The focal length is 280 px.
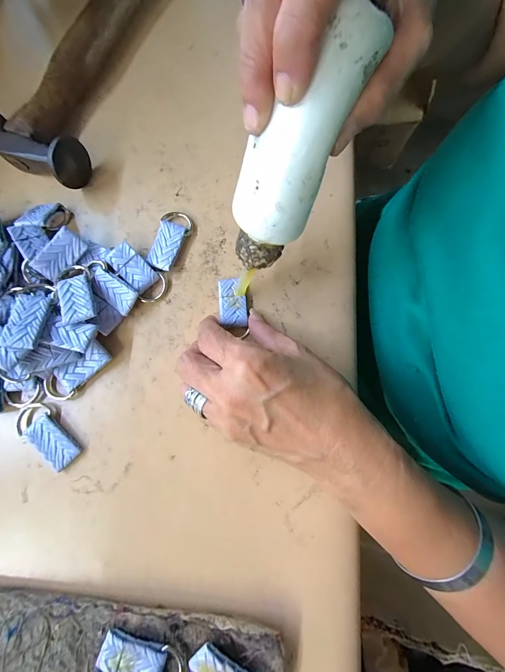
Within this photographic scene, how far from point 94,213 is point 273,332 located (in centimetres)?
17.5

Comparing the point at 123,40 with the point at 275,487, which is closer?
the point at 275,487

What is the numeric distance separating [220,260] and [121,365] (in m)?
0.107

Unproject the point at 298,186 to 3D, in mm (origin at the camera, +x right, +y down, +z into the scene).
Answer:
(22, -72, 137)

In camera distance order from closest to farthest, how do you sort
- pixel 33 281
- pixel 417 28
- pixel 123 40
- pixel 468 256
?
pixel 417 28
pixel 468 256
pixel 33 281
pixel 123 40

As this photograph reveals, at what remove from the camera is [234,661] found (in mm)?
163

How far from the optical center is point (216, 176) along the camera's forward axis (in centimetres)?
23.1

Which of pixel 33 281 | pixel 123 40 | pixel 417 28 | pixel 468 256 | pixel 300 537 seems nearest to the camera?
pixel 417 28

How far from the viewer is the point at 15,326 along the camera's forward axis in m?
0.179

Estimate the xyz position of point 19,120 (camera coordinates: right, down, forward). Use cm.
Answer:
(-17.5, -16.2, 21.2)

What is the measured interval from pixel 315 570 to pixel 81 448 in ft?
0.562

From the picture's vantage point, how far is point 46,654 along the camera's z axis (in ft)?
0.554

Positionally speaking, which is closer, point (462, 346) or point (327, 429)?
point (327, 429)

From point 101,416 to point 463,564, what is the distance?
224 millimetres

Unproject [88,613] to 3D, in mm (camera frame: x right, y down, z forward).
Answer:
(-98, 168, 171)

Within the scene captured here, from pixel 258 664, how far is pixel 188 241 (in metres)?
0.274

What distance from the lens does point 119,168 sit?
23.4cm

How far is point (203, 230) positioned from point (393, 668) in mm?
701

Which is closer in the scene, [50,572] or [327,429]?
[327,429]

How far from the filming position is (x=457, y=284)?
16.3 centimetres

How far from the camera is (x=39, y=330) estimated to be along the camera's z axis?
0.181 metres

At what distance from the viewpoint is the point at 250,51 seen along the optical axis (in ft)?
0.358

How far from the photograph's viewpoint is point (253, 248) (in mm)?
173
